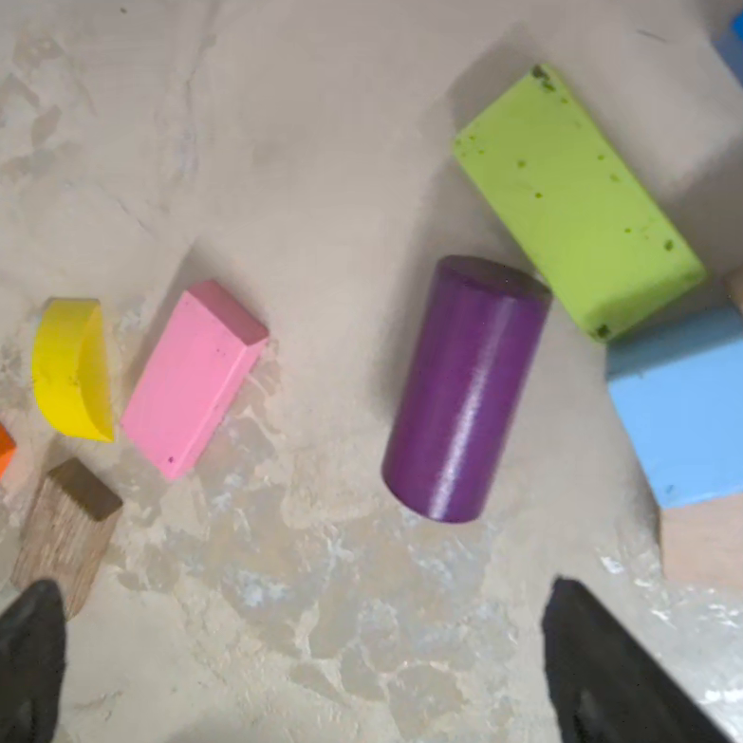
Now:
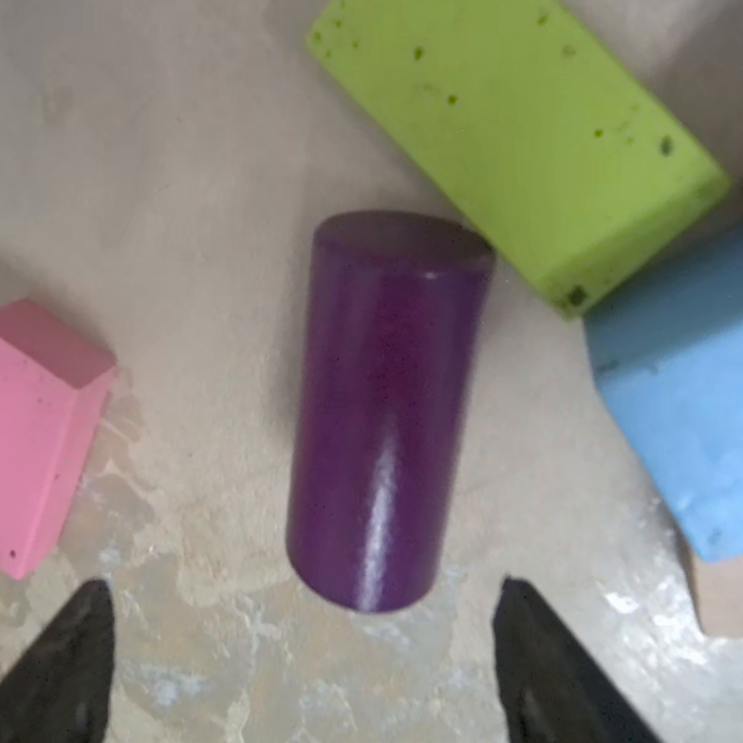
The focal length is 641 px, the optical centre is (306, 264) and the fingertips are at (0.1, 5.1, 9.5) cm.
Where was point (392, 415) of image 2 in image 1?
[474, 384]
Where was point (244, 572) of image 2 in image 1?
[334, 505]
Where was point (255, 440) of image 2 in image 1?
[361, 407]
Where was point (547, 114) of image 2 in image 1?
[596, 214]
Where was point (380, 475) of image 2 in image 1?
[461, 421]
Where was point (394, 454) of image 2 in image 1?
[472, 409]
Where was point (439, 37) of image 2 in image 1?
[536, 157]
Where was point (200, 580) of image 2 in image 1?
[299, 507]
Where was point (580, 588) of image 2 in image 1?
[584, 550]
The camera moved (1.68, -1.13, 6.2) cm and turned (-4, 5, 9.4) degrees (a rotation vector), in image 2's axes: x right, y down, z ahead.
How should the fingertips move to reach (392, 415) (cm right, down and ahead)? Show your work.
Same point in image 1: (474, 384)
Lens distortion: small
With the camera's turn undone = (474, 384) rotated by (4, -5, -9.4) degrees = (428, 313)
Disparity in y = 313 − 415 = -102 px
Pixels from centre = 313 − 264 = 49 px
Depth = (focal length × move down − pixels from centre × move ahead) ÷ disparity = (641 × (-1.13) − 49 × 6.2) ÷ (-102) = (-724.33 − 303.8) ÷ (-102) = -1028.13 ÷ (-102) = 10.1 cm
Right of the camera ≈ 1.4 cm
Down from the camera ≈ 2.2 cm
From the fingertips = (right, down, depth) − fingertips = (1.4, 2.2, 10.1) − (0.1, 5.1, 9.5) = (1.3, -2.9, 0.6) cm
Would closing now pinch that exact spot? no
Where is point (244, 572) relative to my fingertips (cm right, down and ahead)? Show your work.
Same point in image 1: (334, 505)
Lens distortion: small
With the camera's turn undone = (334, 505) rotated by (4, -5, -9.4) degrees = (313, 452)
Disparity in y = 452 − 572 = -120 px
Pixels from centre = 452 − 264 = 188 px
Depth = (focal length × move down − pixels from centre × move ahead) ÷ disparity = (641 × (-1.13) − 188 × 6.2) ÷ (-120) = (-724.33 − 1165.6) ÷ (-120) = -1889.93 ÷ (-120) = 15.7 cm
Right of the camera ≈ -1.5 cm
Down from the camera ≈ 7.1 cm
From the fingertips = (right, down, depth) − fingertips = (-1.5, 7.1, 15.7) − (0.1, 5.1, 9.5) = (-1.6, 2.0, 6.2) cm
Would closing now pinch that exact spot? no
